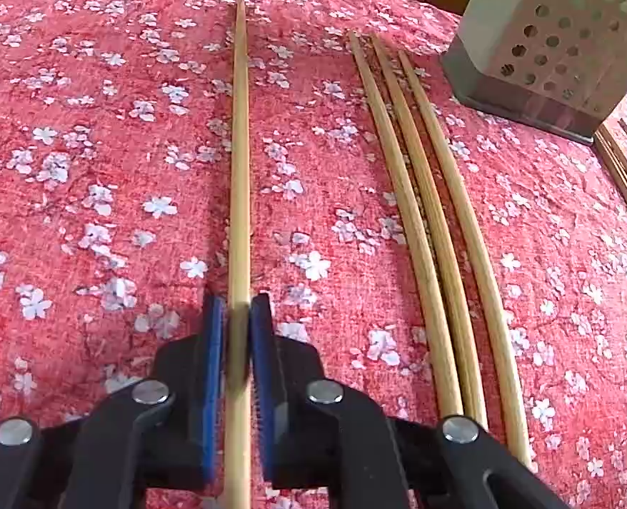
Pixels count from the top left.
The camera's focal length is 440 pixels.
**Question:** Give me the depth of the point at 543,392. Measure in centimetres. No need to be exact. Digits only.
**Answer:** 15

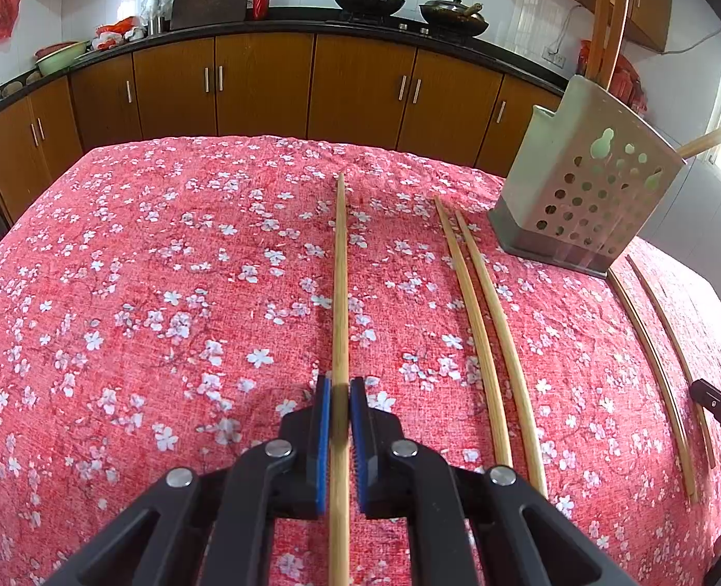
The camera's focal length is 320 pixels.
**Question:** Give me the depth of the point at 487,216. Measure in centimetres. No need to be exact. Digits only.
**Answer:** 25

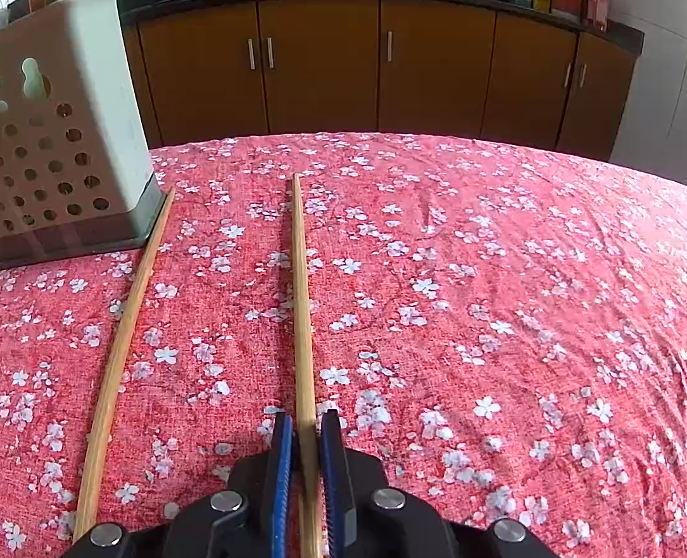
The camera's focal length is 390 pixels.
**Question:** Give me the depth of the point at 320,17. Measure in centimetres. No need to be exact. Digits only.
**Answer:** 102

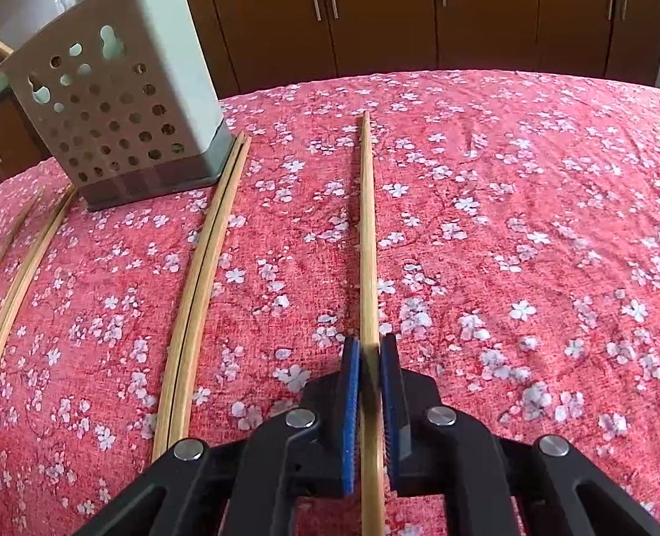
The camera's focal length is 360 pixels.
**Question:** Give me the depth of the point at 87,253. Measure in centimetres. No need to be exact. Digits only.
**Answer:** 21

